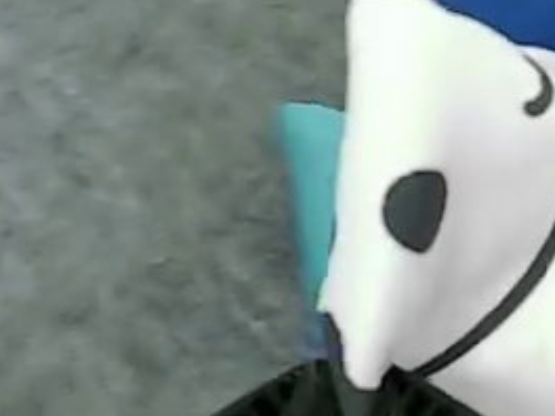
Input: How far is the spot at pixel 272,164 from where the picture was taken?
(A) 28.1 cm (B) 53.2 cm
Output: A
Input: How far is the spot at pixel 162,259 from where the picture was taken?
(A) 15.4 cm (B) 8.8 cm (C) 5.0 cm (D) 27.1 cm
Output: D
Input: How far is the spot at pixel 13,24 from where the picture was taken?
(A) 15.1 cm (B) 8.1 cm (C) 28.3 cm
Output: C
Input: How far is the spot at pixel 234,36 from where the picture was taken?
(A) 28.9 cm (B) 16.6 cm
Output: A
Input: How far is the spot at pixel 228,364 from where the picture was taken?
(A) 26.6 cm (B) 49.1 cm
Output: A
